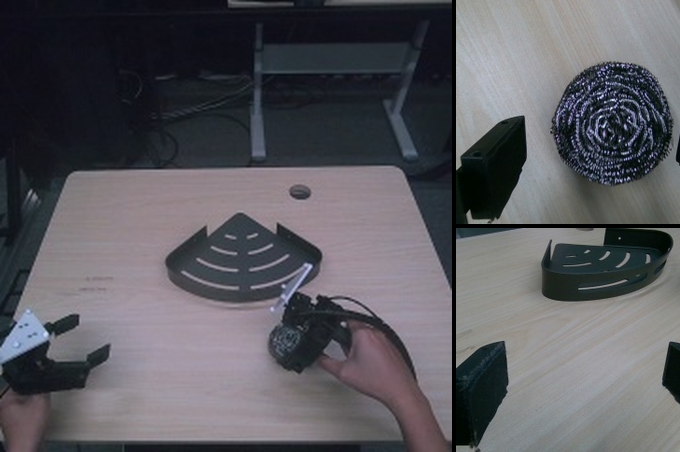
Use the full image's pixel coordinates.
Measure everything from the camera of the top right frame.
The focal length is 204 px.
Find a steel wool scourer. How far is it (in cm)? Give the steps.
Position in the image: (612, 122)
Opposite edges: (591, 67), (632, 180)
Apparent size = √((632 − 591)² + (180 − 67)²) = 120 px
Real size ≈ 5.8 cm
Distance = focal length × real size ÷ apparent size = 204 × 5.8 ÷ 120 = 9.9 cm
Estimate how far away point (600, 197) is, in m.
0.128
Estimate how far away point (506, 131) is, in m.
0.078
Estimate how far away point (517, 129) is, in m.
0.085
